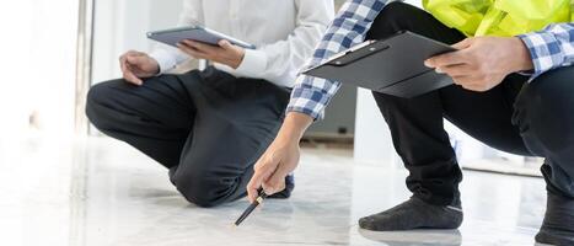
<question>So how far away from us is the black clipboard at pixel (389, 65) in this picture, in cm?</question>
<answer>250.3 cm</answer>
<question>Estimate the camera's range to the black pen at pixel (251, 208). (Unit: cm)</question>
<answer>255.1 cm</answer>
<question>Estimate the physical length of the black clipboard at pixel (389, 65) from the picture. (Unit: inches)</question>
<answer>13.6 in</answer>
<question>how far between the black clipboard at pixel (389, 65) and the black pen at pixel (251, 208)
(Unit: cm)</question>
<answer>45.2 cm</answer>
